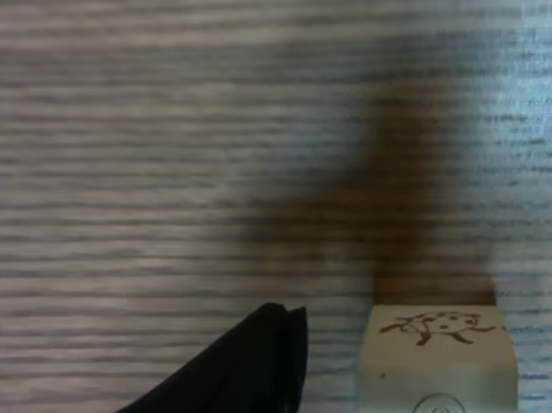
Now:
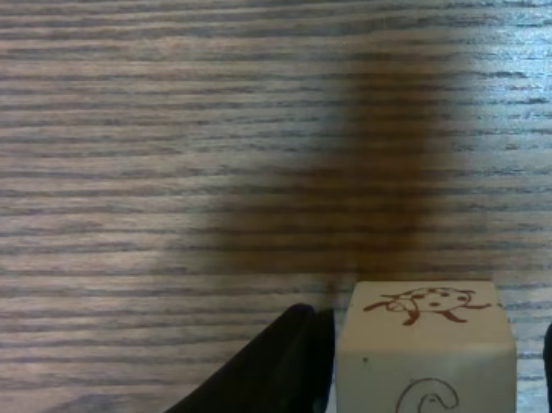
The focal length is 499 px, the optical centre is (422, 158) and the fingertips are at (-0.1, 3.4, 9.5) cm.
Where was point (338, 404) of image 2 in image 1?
out of view
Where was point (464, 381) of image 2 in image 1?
[470, 397]
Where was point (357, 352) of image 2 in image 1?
[375, 368]
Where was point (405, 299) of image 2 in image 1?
[418, 321]
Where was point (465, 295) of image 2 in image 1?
[472, 319]
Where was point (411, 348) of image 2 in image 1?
[423, 366]
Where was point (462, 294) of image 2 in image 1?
[469, 318]
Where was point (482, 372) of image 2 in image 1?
[487, 389]
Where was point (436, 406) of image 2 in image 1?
out of view
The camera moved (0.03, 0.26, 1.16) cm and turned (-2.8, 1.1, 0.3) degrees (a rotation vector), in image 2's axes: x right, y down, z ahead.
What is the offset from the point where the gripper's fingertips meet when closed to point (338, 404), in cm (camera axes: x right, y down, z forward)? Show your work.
Same point in image 1: out of view, so can't triangulate
Depth by eye: about 8.2 cm
Right of the camera = (x - centre x) * depth / focal length = (338 - 422) * 8.2 / 499 = -1.4 cm
Down from the camera = (y - centre y) * depth / focal length = (404 - 158) * 8.2 / 499 = 4.0 cm
Offset = (right, down, depth) - fingertips = (-1.4, 4.0, 8.2) - (-0.1, 3.4, 9.5) = (-1.3, 0.6, -1.3) cm
If I closed now, would that point be between the fingertips? yes
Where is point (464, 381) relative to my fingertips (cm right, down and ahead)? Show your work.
Same point in image 1: (470, 397)
Lens distortion: small, but the shift is too small to rely on once the turn is undone
Depth by eye: about 8.2 cm
Right of the camera = (x - centre x) * depth / focal length = (464 - 422) * 8.2 / 499 = 0.7 cm
Down from the camera = (y - centre y) * depth / focal length = (381 - 158) * 8.2 / 499 = 3.7 cm
Offset = (right, down, depth) - fingertips = (0.7, 3.7, 8.2) - (-0.1, 3.4, 9.5) = (0.8, 0.3, -1.3) cm
If I closed now, would that point be between the fingertips? yes
